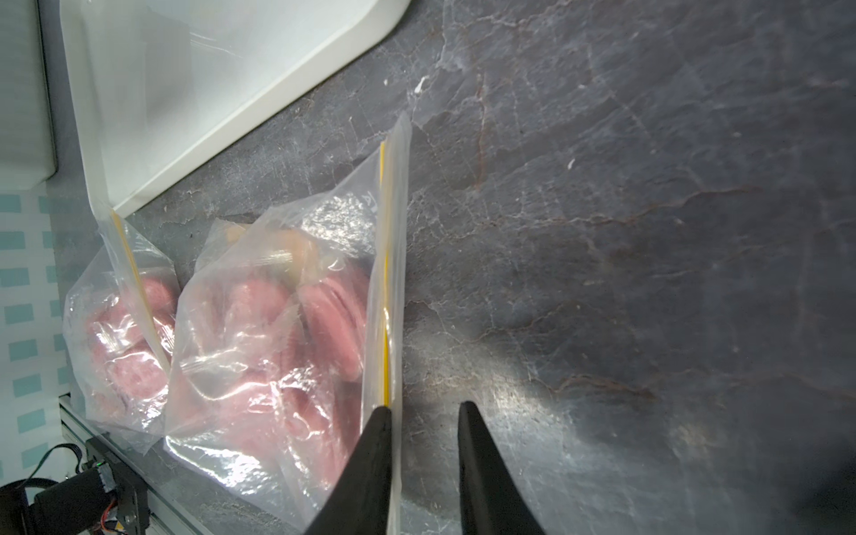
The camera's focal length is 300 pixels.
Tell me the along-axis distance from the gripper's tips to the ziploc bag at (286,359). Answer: 46 millimeters
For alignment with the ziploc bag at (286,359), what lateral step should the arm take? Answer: left 66 millimeters
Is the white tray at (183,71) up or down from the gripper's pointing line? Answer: up
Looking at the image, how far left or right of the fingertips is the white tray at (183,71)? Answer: left 186 millimeters
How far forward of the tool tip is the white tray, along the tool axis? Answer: 203 millimeters
